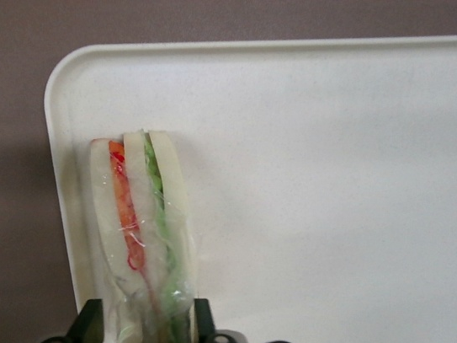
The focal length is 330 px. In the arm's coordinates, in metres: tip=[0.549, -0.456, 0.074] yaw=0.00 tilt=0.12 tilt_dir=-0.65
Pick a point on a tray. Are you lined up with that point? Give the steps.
Tray: at (316, 145)
Where the gripper would land: (165, 311)
Gap right in the picture ≈ 0.105 m
Gap up in the picture ≈ 0.076 m
Picture right, in the arm's axes = (cos(yaw), sin(yaw)) = (cos(0.00), sin(0.00)) = (1.000, 0.000)
Picture up, in the arm's axes = (-sin(yaw), cos(yaw)) = (0.000, 1.000)
Move = gap right · picture right + gap up · picture up = 0.105 · (1.000, 0.000) + 0.076 · (0.000, 1.000) = (0.105, 0.076) m
Target = tip + move = (0.549, -0.456) + (0.105, 0.076) = (0.654, -0.380) m
Length of the move = √(0.105² + 0.076²) = 0.130 m
Lined up (within 0.02 m)? 0.130 ≥ 0.02, so no
